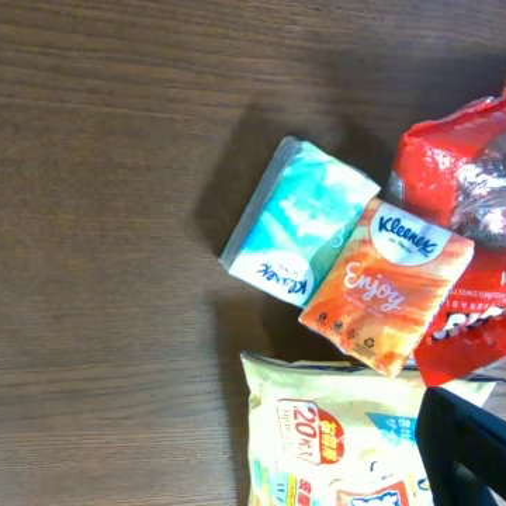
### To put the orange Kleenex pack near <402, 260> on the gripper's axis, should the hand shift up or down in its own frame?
down

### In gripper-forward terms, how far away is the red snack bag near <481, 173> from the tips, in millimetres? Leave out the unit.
140

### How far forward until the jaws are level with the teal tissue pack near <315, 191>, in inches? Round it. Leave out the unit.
6

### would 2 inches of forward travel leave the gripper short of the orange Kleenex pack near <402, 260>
Yes.

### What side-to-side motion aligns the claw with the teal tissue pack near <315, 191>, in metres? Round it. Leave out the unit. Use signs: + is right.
0.06

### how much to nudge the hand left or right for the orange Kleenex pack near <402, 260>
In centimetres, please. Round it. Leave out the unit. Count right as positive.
10

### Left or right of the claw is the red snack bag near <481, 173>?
right

